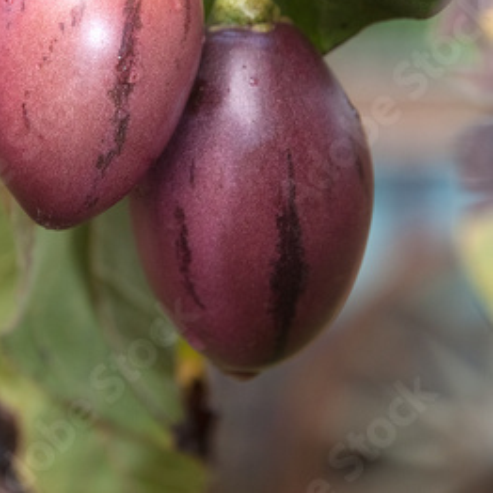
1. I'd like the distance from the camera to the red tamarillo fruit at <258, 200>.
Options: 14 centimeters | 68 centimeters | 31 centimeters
31 centimeters
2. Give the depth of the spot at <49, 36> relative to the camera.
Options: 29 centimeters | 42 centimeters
29 centimeters
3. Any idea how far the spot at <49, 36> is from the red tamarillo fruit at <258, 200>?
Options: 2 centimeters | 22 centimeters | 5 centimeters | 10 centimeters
5 centimeters
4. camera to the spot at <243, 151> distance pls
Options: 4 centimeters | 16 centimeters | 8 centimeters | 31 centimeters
31 centimeters
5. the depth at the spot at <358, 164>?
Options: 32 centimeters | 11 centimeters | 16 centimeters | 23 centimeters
32 centimeters
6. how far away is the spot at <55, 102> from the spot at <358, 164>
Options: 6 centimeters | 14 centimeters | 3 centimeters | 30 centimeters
6 centimeters
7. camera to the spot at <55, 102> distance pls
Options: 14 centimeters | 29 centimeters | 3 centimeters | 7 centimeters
29 centimeters
